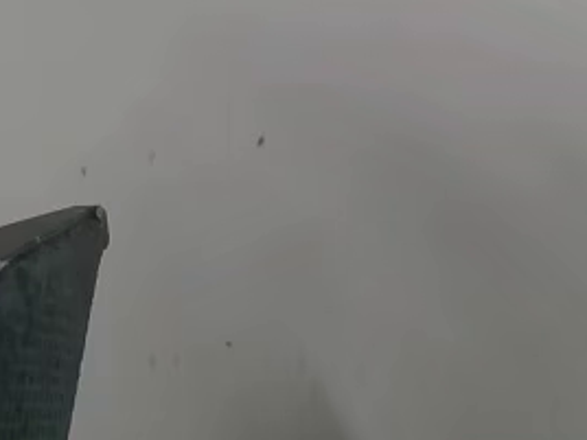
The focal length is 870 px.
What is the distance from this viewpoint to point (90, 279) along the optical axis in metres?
0.099

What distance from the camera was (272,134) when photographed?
0.629 feet

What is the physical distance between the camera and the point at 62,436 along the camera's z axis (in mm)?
87

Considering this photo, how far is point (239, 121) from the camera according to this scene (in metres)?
0.194

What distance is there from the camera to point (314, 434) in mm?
150

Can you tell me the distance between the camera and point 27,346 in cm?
7.8

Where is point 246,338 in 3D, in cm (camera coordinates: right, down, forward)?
(-0.8, 2.1, 16.0)

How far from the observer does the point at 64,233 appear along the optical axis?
0.091 metres

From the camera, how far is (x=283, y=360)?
158 mm

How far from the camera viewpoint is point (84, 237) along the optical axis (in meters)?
0.097
